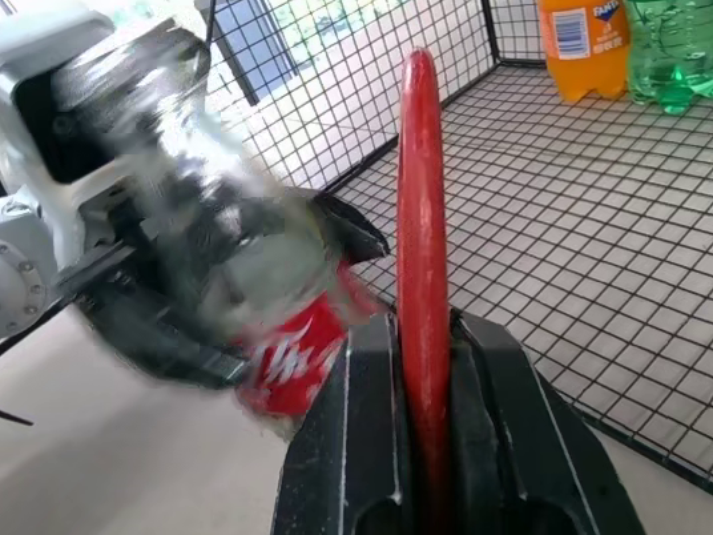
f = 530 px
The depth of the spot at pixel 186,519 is 236 mm.
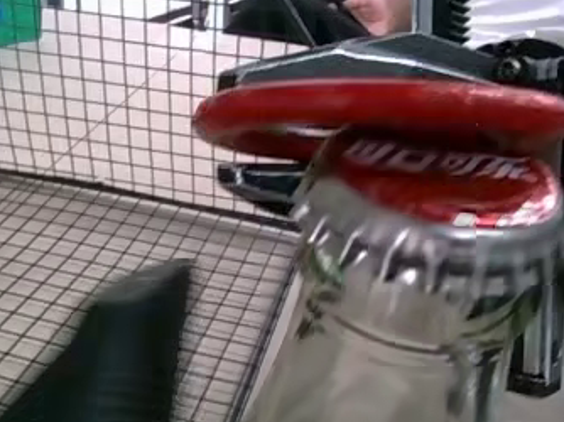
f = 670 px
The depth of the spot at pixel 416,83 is 68 mm.
